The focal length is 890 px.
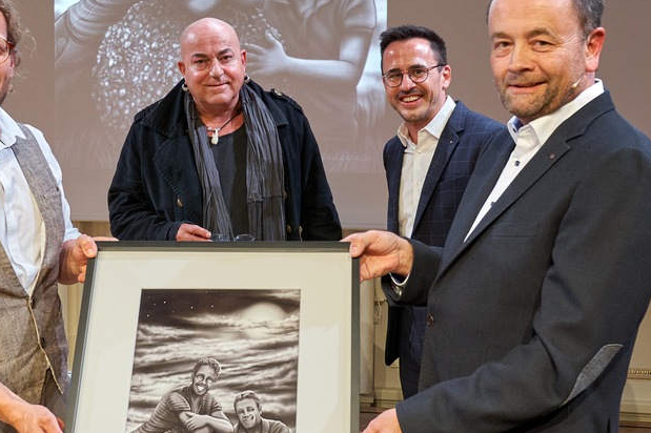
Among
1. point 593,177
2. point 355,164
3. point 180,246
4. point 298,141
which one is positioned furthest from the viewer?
point 355,164

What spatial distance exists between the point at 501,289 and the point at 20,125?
116 cm

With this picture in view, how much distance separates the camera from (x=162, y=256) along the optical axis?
176 centimetres

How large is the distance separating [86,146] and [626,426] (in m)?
3.45

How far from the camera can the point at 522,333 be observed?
5.12 ft

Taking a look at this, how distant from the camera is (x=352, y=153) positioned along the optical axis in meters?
4.91

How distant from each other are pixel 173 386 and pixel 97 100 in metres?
3.70

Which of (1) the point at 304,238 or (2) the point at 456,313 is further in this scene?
(1) the point at 304,238

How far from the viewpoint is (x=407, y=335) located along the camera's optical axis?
293 centimetres

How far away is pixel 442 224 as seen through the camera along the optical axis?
2850 millimetres

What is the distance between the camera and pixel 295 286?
171cm

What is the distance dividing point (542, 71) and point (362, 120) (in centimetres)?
333

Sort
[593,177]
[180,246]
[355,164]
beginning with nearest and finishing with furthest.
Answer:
[593,177], [180,246], [355,164]

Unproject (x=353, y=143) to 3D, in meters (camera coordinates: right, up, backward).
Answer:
(0.15, 0.40, -4.91)

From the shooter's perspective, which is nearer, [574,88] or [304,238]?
[574,88]

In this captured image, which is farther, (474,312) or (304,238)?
(304,238)

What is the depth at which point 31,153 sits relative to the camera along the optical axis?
6.35ft

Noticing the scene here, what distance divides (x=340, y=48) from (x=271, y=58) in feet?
1.24

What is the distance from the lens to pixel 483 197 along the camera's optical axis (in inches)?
68.9

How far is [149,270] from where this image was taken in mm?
1749

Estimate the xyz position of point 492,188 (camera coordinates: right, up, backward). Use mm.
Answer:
(321, 53, -1742)

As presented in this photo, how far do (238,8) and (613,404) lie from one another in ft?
12.3

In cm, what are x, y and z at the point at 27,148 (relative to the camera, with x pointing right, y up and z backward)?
(-66, 15, -194)
